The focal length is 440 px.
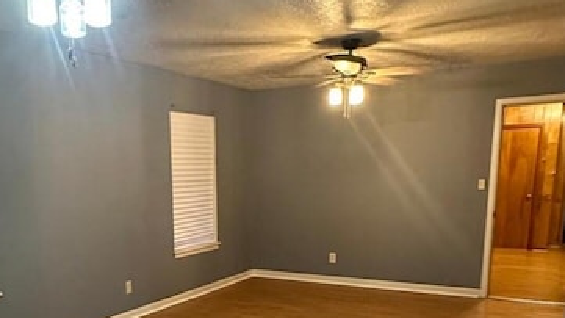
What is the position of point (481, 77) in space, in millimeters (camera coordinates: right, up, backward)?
(2006, 865, -4883)

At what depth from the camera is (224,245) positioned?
538 centimetres

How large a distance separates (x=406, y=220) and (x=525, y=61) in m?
2.00

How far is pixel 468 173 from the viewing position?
501cm

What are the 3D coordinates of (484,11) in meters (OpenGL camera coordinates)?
(1.21, 0.91, -2.85)

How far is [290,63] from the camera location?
4.16 metres

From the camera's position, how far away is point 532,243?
7.63 meters

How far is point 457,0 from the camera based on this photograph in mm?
2611

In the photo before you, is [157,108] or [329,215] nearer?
[157,108]

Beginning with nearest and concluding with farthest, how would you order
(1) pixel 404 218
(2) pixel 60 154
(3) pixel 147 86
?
(2) pixel 60 154 < (3) pixel 147 86 < (1) pixel 404 218

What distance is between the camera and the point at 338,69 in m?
3.66

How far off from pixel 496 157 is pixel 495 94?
0.64m

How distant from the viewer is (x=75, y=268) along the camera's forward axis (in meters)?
3.50

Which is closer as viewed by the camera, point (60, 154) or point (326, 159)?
point (60, 154)

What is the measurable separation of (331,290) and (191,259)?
1.61 metres

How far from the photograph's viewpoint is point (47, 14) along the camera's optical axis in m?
1.40

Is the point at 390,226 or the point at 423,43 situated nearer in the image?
the point at 423,43

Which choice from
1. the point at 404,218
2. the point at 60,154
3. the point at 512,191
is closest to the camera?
the point at 60,154

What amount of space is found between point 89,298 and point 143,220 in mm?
818

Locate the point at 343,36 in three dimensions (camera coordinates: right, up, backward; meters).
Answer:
(0.44, 0.92, -3.33)

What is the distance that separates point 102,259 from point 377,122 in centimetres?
331

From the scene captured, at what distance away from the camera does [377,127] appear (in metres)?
5.28

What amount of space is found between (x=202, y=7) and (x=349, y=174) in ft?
11.0
